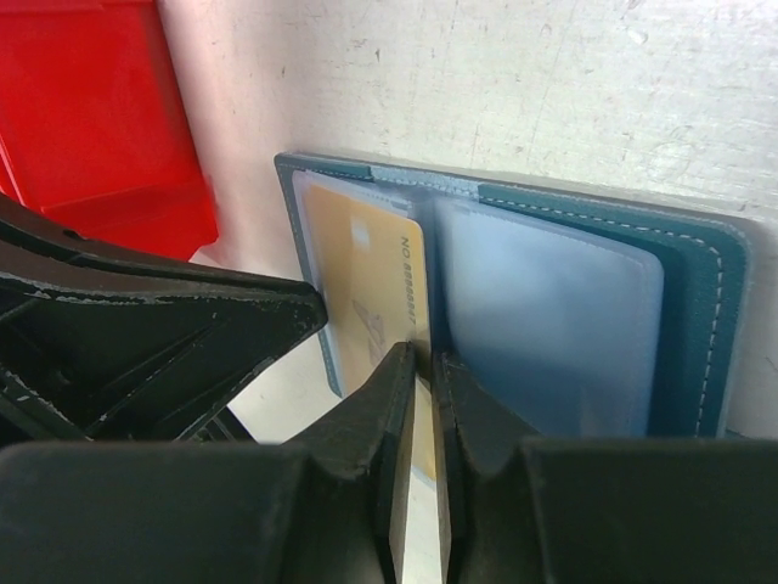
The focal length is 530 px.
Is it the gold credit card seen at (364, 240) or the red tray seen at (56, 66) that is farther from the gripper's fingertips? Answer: The red tray.
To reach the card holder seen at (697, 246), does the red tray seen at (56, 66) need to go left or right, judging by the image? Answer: Right.
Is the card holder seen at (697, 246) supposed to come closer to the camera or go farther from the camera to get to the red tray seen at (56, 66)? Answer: Farther.
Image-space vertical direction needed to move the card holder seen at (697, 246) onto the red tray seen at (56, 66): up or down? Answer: Up.
